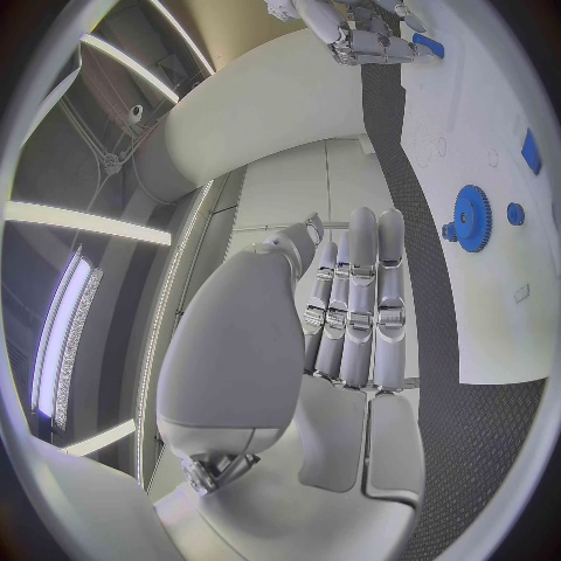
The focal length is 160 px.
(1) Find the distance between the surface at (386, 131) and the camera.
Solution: 0.33 m.
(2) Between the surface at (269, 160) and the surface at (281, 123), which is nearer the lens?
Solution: The surface at (281, 123).
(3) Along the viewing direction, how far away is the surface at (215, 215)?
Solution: 2.04 m.
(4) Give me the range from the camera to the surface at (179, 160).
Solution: 1.21 m.
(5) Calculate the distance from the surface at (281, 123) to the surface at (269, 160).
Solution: 0.47 m.
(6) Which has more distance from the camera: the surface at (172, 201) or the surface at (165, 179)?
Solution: The surface at (172, 201).
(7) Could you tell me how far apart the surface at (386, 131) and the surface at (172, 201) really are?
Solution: 2.31 m.
